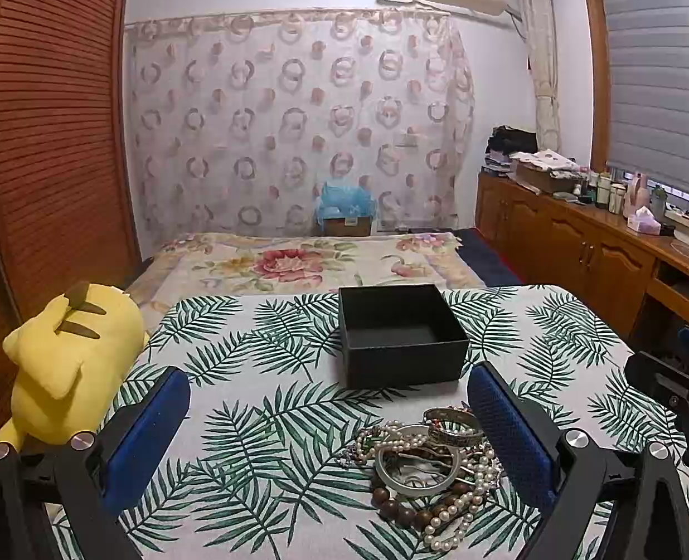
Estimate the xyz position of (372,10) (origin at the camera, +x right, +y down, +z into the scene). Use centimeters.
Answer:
(20.4, -175.7, 172.5)

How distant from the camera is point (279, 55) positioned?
179.8 cm

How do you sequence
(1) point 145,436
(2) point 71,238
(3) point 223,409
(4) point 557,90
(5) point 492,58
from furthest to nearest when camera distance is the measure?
(5) point 492,58
(4) point 557,90
(2) point 71,238
(3) point 223,409
(1) point 145,436

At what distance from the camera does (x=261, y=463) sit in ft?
0.862

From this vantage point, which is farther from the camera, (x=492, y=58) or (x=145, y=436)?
(x=492, y=58)

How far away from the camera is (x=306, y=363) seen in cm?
39.2

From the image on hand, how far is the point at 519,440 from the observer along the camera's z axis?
7.5 cm

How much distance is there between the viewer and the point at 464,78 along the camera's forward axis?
6.454 ft

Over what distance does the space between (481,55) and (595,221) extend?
148.5 centimetres

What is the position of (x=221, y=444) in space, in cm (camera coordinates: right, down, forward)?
(-11.3, 15.4, 27.7)

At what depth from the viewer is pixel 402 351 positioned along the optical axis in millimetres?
331

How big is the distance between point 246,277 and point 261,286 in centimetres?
9.8

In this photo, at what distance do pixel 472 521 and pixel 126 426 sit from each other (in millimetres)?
259

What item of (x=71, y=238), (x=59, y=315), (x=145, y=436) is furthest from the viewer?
(x=71, y=238)

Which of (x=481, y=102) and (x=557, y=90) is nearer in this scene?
(x=557, y=90)

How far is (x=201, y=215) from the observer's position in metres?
2.157

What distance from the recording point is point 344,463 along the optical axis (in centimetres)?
26.7

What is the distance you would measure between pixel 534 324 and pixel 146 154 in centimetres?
234.4

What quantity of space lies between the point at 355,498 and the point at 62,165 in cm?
109.3

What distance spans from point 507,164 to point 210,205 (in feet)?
6.614

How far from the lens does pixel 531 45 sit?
1663 mm

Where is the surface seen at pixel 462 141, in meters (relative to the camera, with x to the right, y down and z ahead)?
(0.832, -0.956, 2.156)
